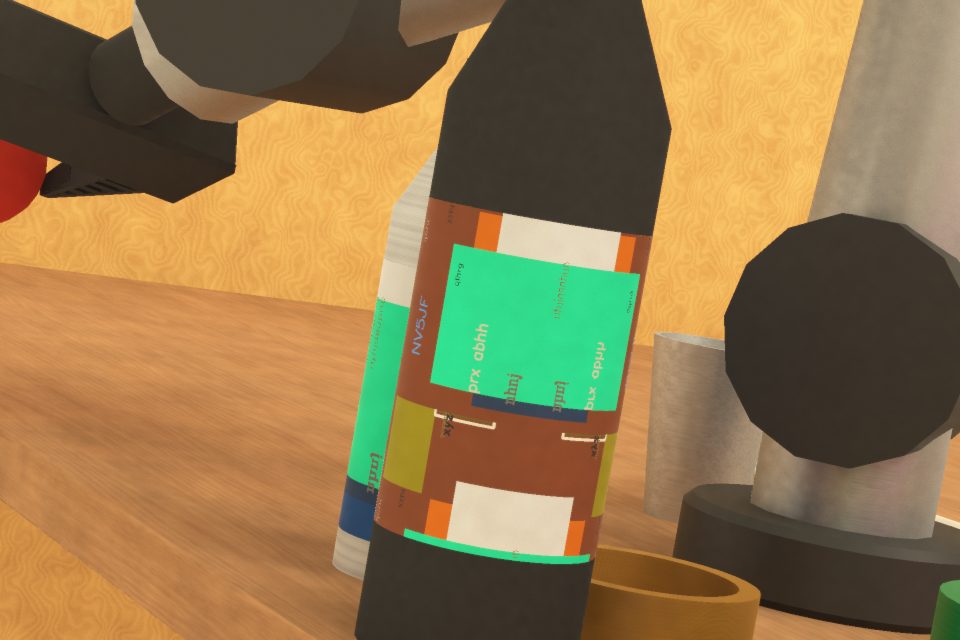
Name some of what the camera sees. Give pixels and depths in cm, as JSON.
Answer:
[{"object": "cup", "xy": [694, 424], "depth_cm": 119.1}]

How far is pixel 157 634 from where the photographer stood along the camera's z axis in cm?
207.7

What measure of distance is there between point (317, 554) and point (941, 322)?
26.9 cm

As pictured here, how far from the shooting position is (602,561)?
942 mm

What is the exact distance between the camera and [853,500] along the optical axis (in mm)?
1024

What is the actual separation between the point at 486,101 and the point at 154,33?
0.864 ft

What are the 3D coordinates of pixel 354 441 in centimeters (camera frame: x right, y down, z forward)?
(-4.8, 4.7, 93.6)

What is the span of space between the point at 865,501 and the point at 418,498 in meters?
0.293

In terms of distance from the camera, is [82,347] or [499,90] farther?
[82,347]

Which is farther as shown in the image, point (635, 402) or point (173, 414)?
point (635, 402)

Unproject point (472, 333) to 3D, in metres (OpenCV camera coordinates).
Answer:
(-0.002, 0.004, 0.786)

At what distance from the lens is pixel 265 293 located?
6.808ft

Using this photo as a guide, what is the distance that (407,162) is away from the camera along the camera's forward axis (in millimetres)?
2118

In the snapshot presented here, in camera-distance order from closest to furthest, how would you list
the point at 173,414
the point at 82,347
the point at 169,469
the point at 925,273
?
the point at 925,273 < the point at 169,469 < the point at 173,414 < the point at 82,347

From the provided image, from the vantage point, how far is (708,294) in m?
2.282

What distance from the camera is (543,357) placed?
78.4cm

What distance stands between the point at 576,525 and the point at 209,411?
1.768ft

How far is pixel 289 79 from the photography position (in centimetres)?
98.4
